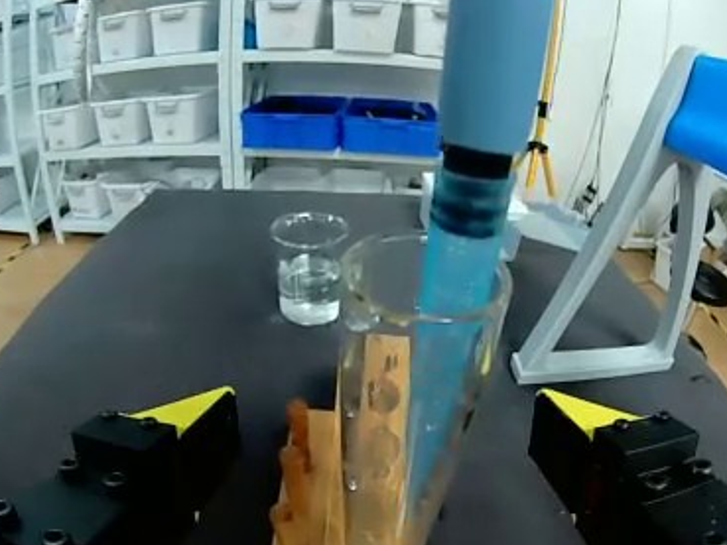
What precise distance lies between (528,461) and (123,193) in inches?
83.09

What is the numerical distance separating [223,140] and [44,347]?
158.0cm

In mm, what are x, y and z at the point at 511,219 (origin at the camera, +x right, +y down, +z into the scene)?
(168, -60, 450)

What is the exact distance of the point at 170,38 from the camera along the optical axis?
1.488 meters

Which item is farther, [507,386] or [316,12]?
[316,12]

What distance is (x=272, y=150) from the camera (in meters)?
1.676

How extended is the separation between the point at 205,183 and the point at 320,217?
5.728 ft

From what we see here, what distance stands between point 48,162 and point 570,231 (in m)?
2.457

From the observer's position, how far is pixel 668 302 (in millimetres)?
287

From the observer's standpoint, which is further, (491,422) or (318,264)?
(318,264)

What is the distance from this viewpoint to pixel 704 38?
1737 millimetres

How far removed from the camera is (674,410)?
261 millimetres

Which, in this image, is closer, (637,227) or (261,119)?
(261,119)

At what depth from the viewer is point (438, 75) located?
202.7 cm

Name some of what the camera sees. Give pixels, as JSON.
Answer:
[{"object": "glass beaker", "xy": [306, 268]}, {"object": "glass test tube", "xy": [371, 441]}]

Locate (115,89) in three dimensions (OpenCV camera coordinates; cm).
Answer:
(-149.3, -105.1, 197.0)

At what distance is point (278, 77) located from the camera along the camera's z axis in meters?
2.054

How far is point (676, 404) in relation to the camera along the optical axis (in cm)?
26.7
